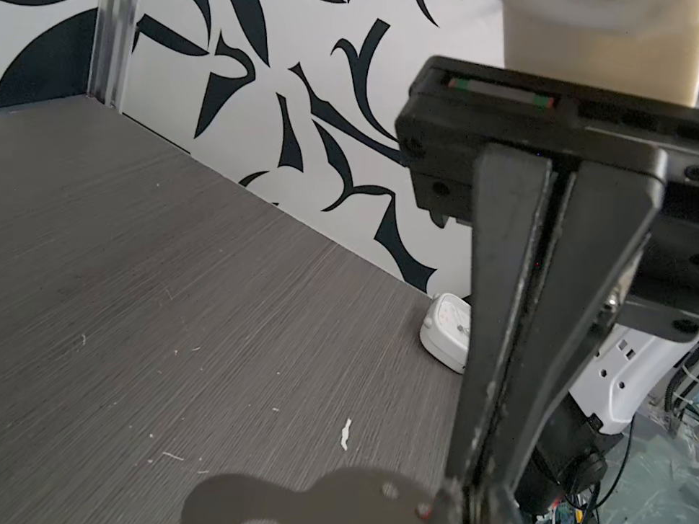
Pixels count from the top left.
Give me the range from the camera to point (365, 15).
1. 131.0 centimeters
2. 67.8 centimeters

2.

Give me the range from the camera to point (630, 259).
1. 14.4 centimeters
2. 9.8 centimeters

2.

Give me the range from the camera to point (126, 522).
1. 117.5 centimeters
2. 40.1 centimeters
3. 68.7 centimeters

2.

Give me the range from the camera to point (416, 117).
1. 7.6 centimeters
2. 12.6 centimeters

2.

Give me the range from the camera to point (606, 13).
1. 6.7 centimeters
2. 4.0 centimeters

1.

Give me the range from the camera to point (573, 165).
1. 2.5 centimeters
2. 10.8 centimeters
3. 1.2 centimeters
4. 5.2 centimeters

2.

